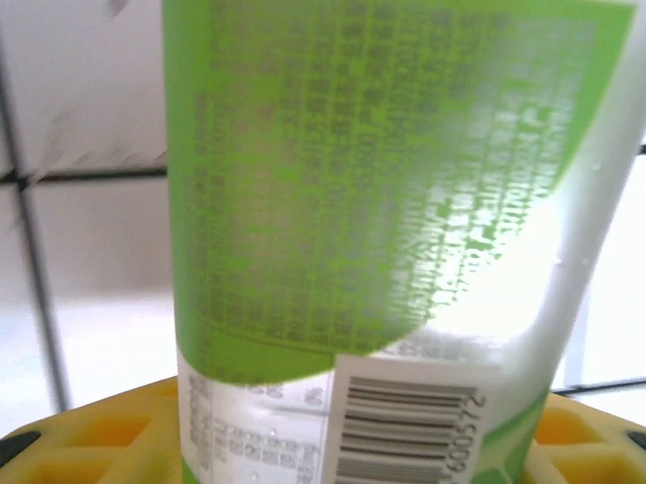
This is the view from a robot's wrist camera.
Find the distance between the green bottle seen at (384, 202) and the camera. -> About 4 cm.
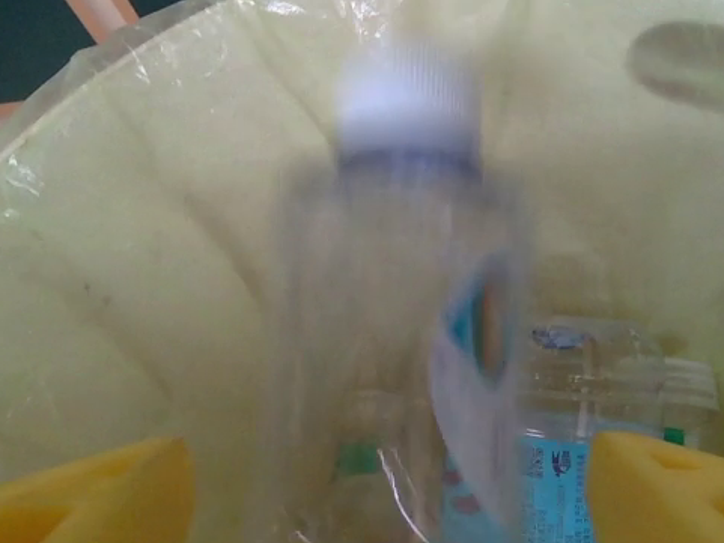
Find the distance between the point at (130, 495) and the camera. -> About 8 cm.
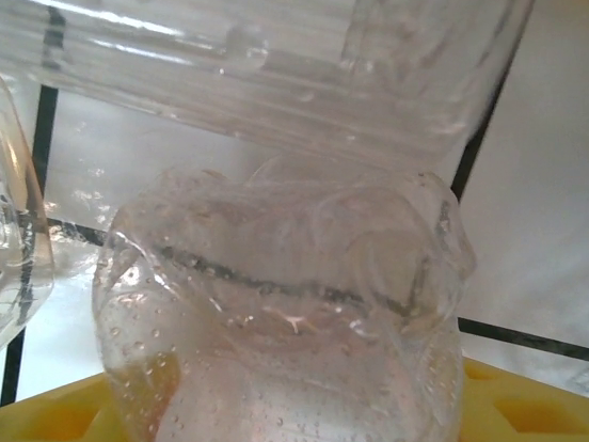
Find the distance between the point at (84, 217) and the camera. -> About 10 cm.
